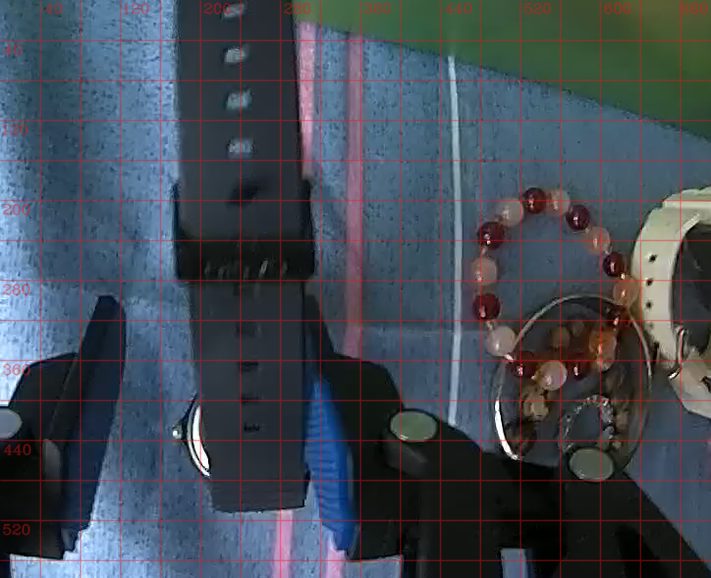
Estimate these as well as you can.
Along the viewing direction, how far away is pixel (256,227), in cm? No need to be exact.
8 cm
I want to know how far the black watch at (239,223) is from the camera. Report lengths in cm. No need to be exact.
8 cm
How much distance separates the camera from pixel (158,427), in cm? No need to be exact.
14 cm
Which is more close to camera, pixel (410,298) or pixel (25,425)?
pixel (25,425)
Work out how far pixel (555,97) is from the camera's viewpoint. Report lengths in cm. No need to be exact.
18 cm
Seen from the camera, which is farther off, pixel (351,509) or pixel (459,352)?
pixel (459,352)
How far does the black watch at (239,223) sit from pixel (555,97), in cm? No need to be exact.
14 cm
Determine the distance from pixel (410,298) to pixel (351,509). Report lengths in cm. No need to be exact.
9 cm
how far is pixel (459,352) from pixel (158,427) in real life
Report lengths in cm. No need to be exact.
8 cm
